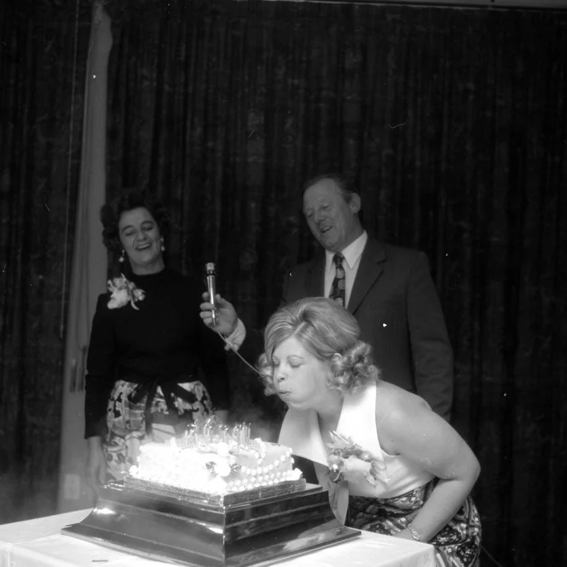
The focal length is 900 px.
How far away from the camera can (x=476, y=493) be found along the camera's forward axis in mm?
4061

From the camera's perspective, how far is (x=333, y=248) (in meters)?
3.13

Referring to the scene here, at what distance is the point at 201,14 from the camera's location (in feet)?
13.4

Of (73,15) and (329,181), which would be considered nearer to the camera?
(329,181)

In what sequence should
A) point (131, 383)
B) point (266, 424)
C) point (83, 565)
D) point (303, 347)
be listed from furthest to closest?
point (266, 424), point (131, 383), point (303, 347), point (83, 565)

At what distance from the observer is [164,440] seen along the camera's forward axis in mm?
2872

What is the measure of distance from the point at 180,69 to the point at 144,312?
4.85ft

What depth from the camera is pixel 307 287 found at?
126 inches

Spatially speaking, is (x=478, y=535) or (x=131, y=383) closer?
(x=478, y=535)

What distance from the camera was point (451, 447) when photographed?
80.8 inches

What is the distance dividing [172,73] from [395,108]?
103 cm

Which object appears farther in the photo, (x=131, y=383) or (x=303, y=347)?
(x=131, y=383)

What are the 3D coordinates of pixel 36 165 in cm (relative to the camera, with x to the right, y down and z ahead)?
(-113, -54, 412)

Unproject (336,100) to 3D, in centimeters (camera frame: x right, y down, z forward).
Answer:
(24, -83, 410)

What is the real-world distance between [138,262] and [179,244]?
3.22ft

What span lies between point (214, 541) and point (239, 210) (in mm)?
2665

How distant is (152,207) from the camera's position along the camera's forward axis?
3188mm

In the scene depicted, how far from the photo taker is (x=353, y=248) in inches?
123

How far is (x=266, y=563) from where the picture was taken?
1.58 meters

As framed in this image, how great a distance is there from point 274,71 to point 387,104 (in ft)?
1.76

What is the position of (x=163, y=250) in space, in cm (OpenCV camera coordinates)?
(-44, -12, 328)

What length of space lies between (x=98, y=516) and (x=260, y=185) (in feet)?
8.31

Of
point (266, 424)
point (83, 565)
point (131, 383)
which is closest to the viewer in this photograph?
point (83, 565)
